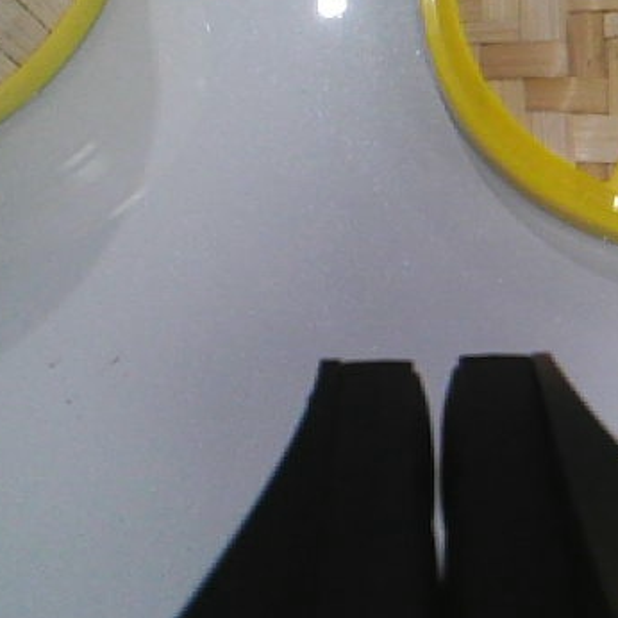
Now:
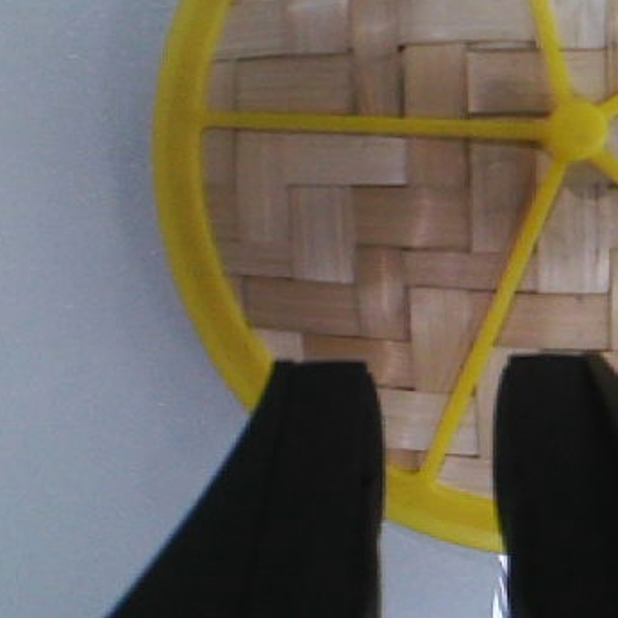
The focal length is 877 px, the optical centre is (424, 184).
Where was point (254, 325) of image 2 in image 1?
[488, 77]
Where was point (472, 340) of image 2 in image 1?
out of view
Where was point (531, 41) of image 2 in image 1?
out of view
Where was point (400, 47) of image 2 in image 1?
out of view
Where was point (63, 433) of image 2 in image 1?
[325, 176]
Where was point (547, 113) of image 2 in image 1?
out of view
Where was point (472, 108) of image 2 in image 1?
out of view
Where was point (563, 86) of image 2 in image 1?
out of view
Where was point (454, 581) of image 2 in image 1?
out of view
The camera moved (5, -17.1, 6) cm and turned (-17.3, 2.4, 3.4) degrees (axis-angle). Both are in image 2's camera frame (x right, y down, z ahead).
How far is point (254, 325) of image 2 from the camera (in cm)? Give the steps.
Same point in image 1: (488, 77)
Lens distortion: small
With the camera's turn undone = (488, 77) rotated by (17.3, -2.4, -3.4) degrees = (440, -213)
Parallax in y = -213 - 325 = -538 px
Pixels from centre = -213 - 184 = -397 px
Depth = (focal length * move down - pixels from centre * move ahead) / parallax = (877 * (-17.1) - (-397) * 6) / (-538) = (-14996.7 - (-2382)) / (-538) = -12614.7 / (-538) = 23.4 cm
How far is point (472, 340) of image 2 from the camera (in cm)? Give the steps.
Same point in image 1: out of view, so can't triangulate
Estimated depth ≈ 22.0 cm
